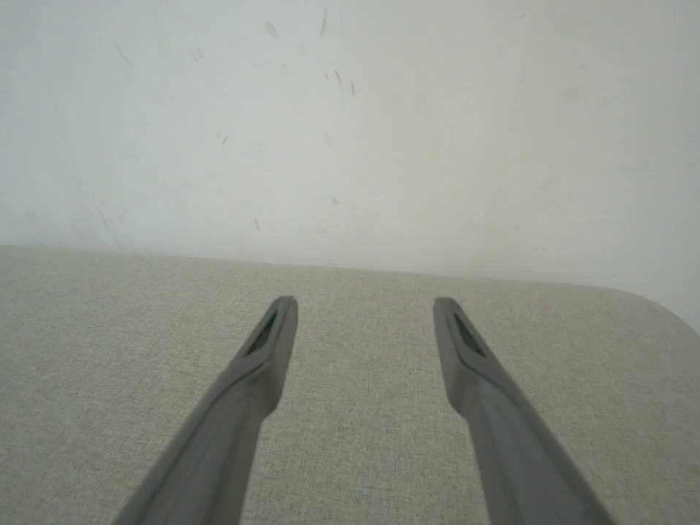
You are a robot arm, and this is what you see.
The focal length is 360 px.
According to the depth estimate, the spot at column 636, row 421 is 10.0 in from the camera.
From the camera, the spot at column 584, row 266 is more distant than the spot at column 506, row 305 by 5.4 in.
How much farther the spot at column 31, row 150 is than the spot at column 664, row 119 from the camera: 6.1 in.
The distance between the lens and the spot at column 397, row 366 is 11.5 in.
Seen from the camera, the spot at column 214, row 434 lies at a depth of 2.8 in.
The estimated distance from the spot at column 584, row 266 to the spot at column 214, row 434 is 23.0 in.
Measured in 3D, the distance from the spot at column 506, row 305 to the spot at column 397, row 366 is 6.3 in.
